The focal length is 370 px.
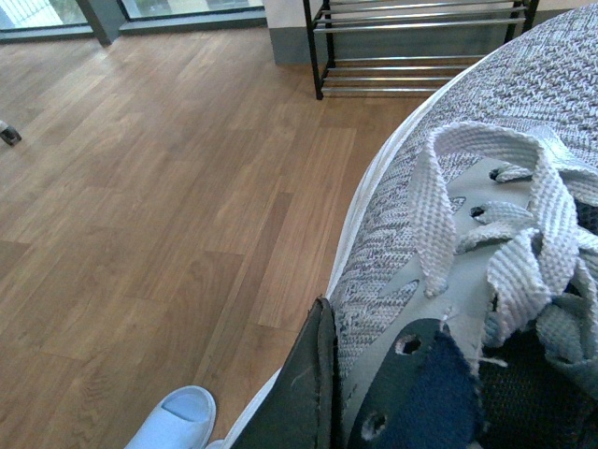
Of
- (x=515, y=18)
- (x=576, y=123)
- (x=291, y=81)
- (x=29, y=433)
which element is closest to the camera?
(x=576, y=123)

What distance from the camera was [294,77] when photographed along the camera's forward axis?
119.1 centimetres

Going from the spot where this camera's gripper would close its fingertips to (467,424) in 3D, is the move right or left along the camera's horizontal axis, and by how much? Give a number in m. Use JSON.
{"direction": "right", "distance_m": 0.022}

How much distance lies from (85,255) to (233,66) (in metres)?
0.852

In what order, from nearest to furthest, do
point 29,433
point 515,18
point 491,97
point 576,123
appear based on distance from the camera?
point 576,123, point 491,97, point 29,433, point 515,18

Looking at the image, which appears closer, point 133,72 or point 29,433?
point 29,433

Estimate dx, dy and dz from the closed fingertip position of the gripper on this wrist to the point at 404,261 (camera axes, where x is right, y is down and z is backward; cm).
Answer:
(1.6, -1.4, 1.4)

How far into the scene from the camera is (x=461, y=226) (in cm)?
8.6

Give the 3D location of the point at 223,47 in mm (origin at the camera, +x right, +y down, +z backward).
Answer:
(-298, -724, -1471)

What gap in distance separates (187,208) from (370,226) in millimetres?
785

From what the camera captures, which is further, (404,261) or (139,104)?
(139,104)

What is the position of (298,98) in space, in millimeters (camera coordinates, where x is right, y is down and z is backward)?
(-1, -385, -1093)

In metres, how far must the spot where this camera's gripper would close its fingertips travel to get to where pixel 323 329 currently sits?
0.023

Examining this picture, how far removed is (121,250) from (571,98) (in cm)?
82.9

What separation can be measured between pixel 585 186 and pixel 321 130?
918mm

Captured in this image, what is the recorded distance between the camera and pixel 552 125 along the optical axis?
0.347 feet

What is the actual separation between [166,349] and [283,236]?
29.3 centimetres

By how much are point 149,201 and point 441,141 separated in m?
0.876

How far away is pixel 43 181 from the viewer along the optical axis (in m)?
1.019

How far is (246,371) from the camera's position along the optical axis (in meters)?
0.574

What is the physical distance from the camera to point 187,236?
78.6 centimetres

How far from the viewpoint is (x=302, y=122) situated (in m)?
1.002

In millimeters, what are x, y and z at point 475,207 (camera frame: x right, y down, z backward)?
(42, -5, -89)

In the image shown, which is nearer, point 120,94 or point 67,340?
point 67,340

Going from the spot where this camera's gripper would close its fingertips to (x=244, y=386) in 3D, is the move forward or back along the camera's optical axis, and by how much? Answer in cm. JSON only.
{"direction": "forward", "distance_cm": 45.8}

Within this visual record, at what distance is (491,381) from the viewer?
7.2 centimetres

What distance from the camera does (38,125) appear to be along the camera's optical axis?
1260 mm
